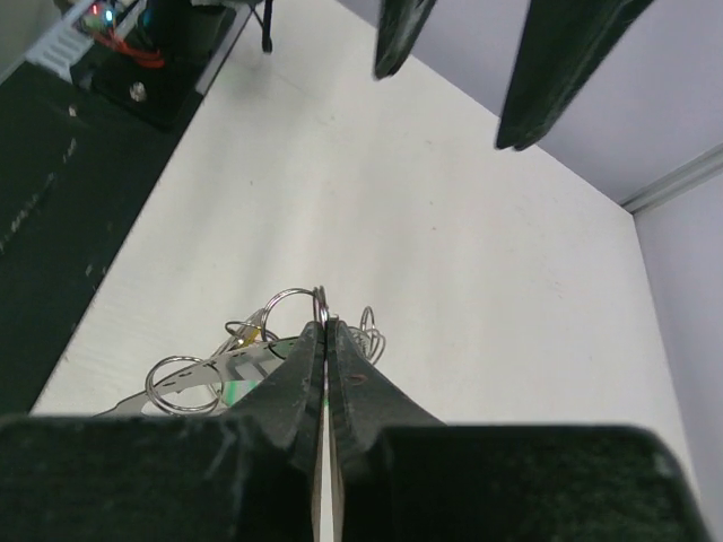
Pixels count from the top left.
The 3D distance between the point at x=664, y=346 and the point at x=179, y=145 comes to 71.0 centimeters.
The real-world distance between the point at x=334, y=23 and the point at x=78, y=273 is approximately 46.7 centimeters.
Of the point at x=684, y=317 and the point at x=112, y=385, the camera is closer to the point at x=112, y=385.
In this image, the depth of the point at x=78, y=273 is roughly 30.9 centimeters.
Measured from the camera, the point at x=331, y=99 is 54.2 centimeters away.
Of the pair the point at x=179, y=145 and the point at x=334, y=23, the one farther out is the point at x=334, y=23.
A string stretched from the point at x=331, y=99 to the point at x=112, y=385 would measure 38.2 centimeters.
